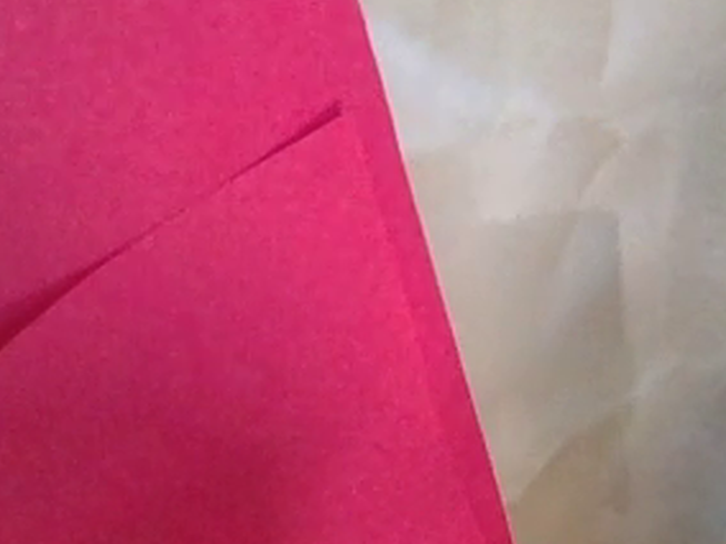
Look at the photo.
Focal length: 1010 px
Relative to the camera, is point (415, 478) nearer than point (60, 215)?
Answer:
No.
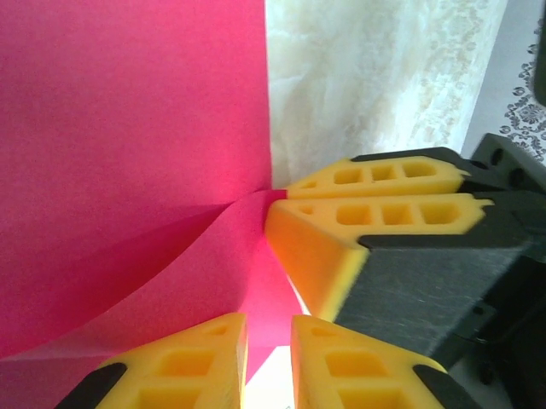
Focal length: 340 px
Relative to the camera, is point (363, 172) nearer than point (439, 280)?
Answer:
No.
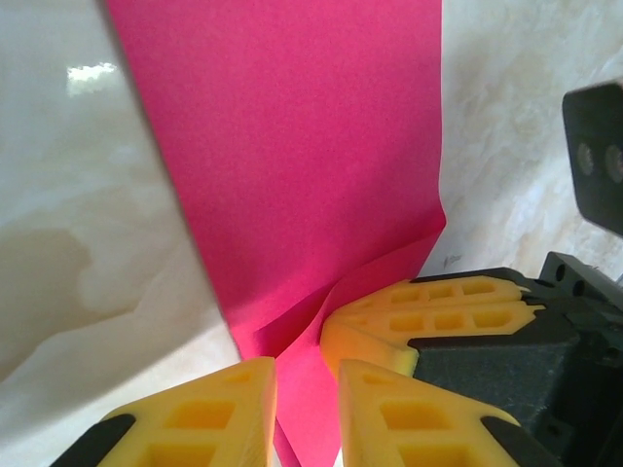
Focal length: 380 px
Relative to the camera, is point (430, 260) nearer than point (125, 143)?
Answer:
No.
